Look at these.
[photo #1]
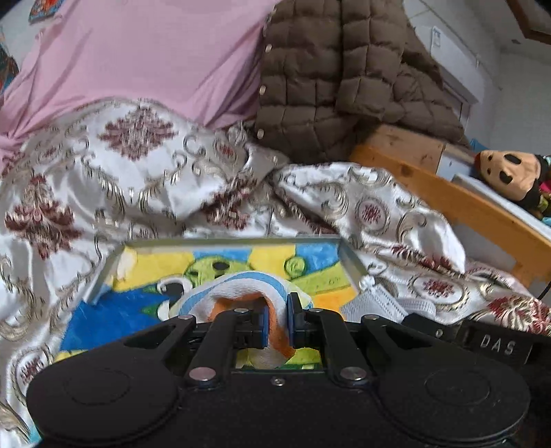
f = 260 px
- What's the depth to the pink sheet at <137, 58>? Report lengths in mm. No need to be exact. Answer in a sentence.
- It's about 606 millimeters away.
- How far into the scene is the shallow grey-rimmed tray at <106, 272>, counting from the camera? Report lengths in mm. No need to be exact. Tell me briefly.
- Estimated at 301 millimeters.
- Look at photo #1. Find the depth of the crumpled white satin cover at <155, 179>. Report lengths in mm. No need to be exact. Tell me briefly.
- Estimated at 412 millimeters.
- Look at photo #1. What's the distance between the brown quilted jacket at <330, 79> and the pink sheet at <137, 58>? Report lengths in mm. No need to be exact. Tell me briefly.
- Somewhere around 632 millimeters.
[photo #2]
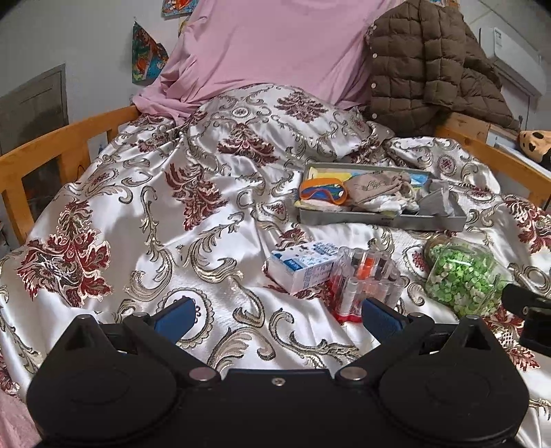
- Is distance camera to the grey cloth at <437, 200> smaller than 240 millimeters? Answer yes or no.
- No
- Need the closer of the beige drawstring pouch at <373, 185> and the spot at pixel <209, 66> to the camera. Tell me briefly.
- Going with the beige drawstring pouch at <373, 185>.
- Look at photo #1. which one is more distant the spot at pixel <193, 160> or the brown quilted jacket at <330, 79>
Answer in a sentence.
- The brown quilted jacket at <330, 79> is farther.
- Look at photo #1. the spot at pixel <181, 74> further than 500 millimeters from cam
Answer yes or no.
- Yes
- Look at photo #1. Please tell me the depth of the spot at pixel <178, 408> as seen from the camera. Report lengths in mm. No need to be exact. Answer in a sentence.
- The camera is 45 millimeters from the spot at pixel <178, 408>.
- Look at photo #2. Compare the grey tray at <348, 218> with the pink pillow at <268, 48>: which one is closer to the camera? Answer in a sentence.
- It's the grey tray.
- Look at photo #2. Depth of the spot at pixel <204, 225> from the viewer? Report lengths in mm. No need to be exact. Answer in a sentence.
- It's 410 millimeters away.
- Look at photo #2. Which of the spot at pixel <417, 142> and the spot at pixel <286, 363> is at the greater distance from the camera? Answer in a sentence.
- It's the spot at pixel <417, 142>.
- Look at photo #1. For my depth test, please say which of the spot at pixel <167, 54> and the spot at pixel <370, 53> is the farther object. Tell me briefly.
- Farther: the spot at pixel <167, 54>
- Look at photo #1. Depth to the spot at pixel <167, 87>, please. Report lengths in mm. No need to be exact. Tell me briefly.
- Approximately 708 millimeters.
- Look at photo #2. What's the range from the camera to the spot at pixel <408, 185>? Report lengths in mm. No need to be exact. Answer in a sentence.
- It's roughly 464 millimeters from the lens.
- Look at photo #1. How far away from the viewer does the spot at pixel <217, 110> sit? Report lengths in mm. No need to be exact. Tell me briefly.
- Close to 826 millimeters.
